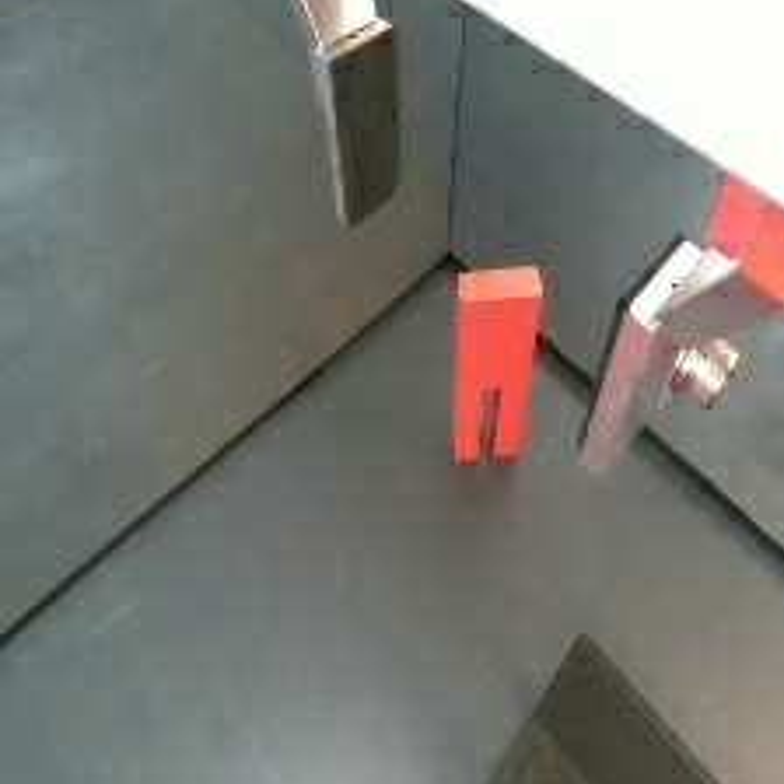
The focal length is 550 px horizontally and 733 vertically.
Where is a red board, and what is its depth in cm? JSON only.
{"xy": [498, 313], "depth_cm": 26.3}
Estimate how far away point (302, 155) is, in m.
0.35
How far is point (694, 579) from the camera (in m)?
0.30
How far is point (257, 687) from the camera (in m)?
0.27
